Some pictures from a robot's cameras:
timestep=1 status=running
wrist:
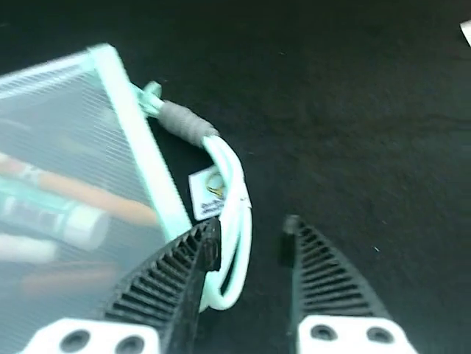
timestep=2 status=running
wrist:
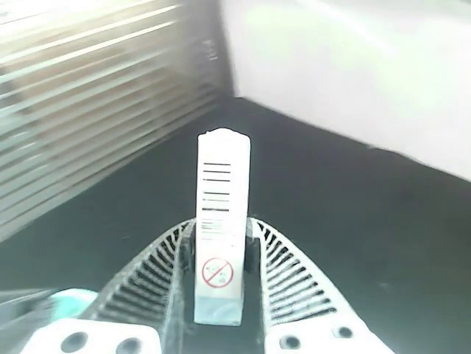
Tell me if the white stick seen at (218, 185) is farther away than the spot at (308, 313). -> Yes
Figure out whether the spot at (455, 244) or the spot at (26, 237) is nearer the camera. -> The spot at (455, 244)
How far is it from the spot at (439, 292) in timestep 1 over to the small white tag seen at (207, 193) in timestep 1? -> Around 136 millimeters
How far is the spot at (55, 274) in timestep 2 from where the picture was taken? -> Around 488 millimeters
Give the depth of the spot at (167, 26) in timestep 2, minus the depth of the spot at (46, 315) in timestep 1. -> 490 millimeters
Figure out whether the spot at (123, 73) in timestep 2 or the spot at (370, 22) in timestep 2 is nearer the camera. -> The spot at (370, 22) in timestep 2
